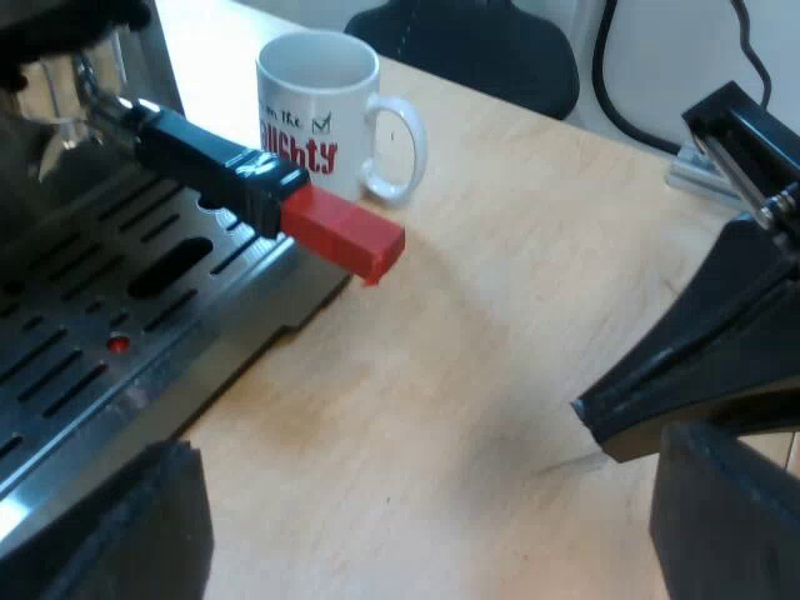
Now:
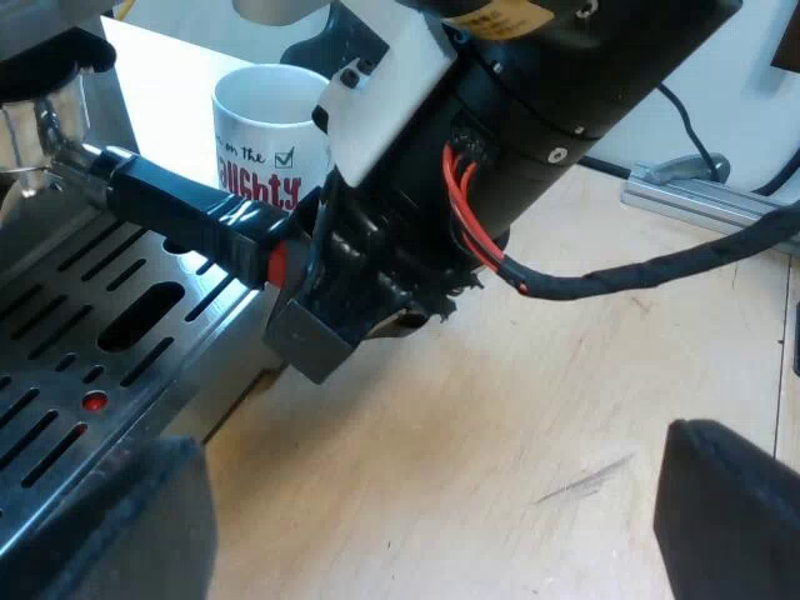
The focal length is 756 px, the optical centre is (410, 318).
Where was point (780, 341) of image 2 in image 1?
out of view
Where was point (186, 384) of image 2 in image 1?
[205, 333]
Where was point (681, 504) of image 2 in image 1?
on the gripper
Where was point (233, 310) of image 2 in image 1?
[255, 267]
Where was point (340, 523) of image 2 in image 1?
[344, 476]
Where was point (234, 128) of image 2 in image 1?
[275, 92]
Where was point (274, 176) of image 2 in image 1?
[311, 141]
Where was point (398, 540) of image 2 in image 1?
[397, 497]
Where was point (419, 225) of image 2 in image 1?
moved
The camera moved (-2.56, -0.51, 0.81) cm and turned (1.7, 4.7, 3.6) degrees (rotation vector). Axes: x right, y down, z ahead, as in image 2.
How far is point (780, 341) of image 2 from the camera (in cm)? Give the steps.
Same point in image 1: out of view, so can't triangulate
Depth by eye ≈ 50.9 cm
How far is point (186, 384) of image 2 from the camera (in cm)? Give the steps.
Same point in image 1: (205, 333)
Lens distortion: small
With the camera's turn undone = (205, 333) rotated by (-1.7, -4.7, -3.6) degrees = (139, 371)
Disparity in x = 139 − 186 = -47 px
Pixels from centre = 139 − 410 = -271 px
Depth = (focal length × move right − pixels from centre × move ahead) ÷ disparity = (756 × (-2.56) − (-271) × 0.81) ÷ (-47) = (-1935.36 − (-219.51)) ÷ (-47) = -1715.85 ÷ (-47) = 36.5 cm
